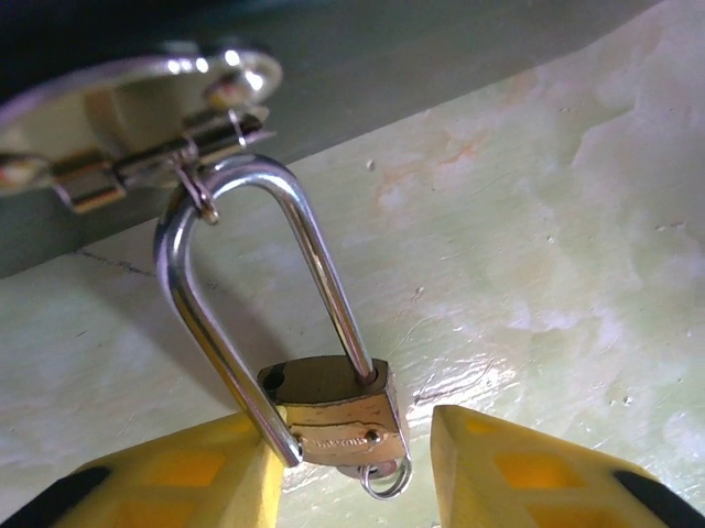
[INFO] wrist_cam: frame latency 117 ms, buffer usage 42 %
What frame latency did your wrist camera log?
The logged frame latency was 117 ms.
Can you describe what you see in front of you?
An open padlock with a brass-coloured body hangs by its shackle from a shiny metal latch on a dark object. Below it is a pale green, marbled surface with scuffs and glossy reflections. My two yellow gripper fingers reach in from the bottom of the view.
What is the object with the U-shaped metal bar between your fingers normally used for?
Locking things shut
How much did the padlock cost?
I can't tell from the photo.
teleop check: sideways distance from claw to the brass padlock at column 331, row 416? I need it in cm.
0.5 centimetres to the left
